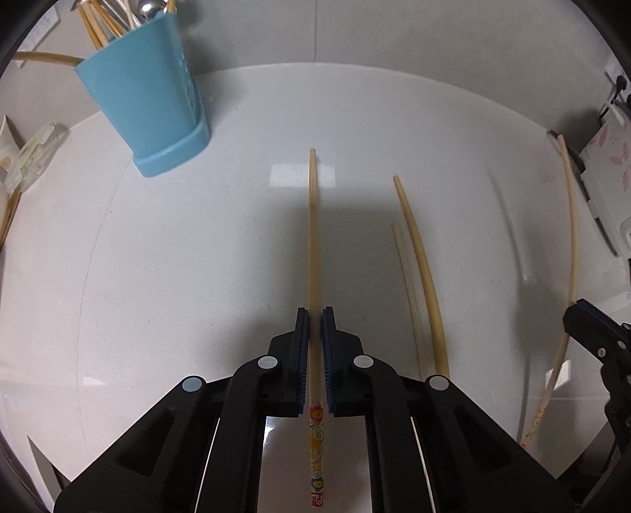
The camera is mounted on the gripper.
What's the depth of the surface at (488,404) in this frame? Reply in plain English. Around 0.115 meters.
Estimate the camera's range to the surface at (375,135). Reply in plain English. It's about 0.195 meters away.
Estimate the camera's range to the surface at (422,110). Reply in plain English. Depth: 0.217 meters.
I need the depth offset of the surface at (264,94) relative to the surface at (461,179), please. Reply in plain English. By about 0.038 meters.
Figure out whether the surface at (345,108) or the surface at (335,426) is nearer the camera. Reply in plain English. I'd say the surface at (335,426).
